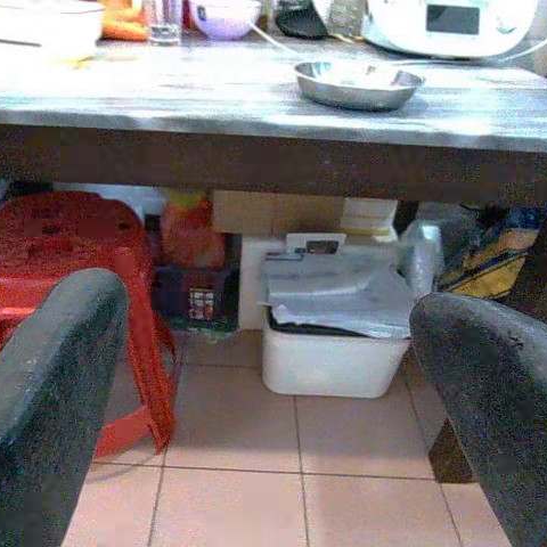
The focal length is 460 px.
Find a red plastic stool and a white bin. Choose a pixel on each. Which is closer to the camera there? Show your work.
Red plastic stool: at (62, 244), depth ≈ 74.9 cm
White bin: at (334, 343), depth ≈ 99.4 cm
Depths: 74.9 < 99.4
Closer: red plastic stool
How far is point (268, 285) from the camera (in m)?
1.000
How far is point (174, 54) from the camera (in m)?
0.764
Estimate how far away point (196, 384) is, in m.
1.128
